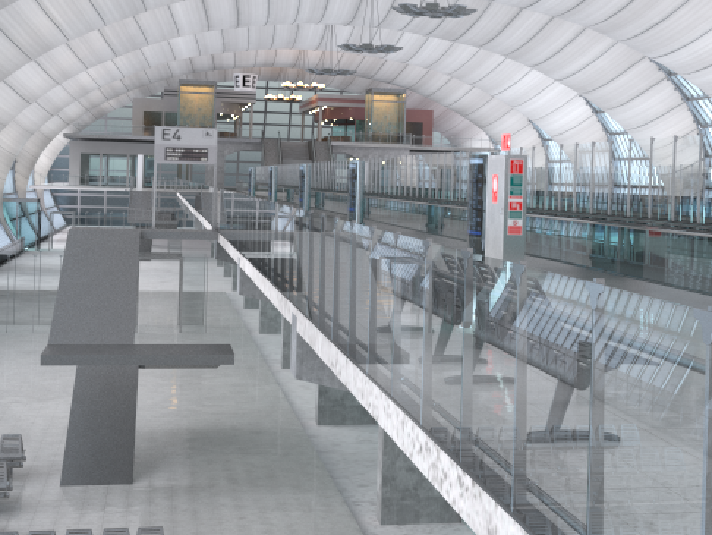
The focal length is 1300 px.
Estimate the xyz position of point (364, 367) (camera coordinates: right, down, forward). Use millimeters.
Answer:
(66, 716, 9489)

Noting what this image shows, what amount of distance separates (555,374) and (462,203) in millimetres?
27612

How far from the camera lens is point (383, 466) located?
974 inches

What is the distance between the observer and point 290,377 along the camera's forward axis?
140 ft

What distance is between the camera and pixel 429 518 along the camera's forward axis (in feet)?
81.8

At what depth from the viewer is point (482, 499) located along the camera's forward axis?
6.06 metres

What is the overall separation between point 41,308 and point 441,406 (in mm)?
47392

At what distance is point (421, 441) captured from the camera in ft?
24.5

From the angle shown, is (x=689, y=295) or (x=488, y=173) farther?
(x=488, y=173)

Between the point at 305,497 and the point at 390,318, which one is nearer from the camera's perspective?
the point at 390,318

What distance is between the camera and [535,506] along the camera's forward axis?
5164 mm

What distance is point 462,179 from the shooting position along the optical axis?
33.7 meters

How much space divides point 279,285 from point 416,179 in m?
23.8

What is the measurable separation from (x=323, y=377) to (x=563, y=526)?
952cm

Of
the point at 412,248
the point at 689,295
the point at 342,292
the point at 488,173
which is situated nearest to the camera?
the point at 412,248

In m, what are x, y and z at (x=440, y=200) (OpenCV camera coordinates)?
(2.28, -1.82, 34.97)

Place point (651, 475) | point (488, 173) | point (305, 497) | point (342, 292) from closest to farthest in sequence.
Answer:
point (651, 475), point (342, 292), point (488, 173), point (305, 497)

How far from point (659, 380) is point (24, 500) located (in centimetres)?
2372

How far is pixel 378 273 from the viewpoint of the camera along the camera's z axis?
8.93m

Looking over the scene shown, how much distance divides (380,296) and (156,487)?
19312 millimetres

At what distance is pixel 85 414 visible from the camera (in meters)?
29.9

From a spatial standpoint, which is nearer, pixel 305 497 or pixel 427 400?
pixel 427 400

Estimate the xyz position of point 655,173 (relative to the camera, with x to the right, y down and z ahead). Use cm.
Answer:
(477, -148, 2033)
